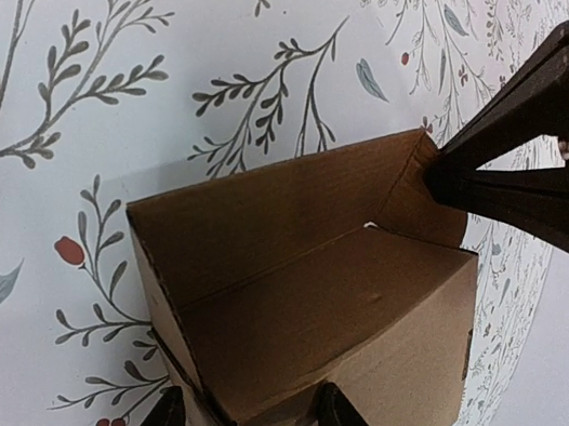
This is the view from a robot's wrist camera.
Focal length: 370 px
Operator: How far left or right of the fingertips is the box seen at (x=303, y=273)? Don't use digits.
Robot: right: two centimetres
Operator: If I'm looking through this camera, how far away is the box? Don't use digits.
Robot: thirteen centimetres
